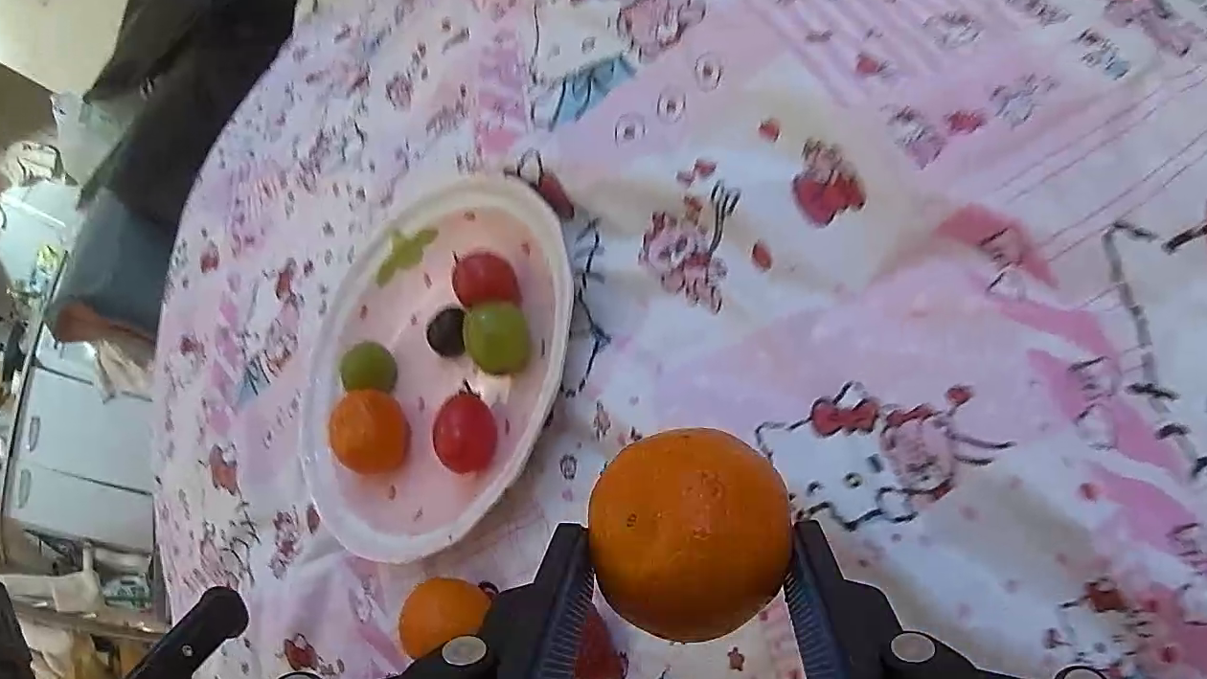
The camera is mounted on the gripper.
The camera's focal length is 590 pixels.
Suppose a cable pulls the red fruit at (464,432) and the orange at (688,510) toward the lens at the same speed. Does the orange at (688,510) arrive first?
yes
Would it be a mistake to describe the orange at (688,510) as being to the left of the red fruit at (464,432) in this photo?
yes
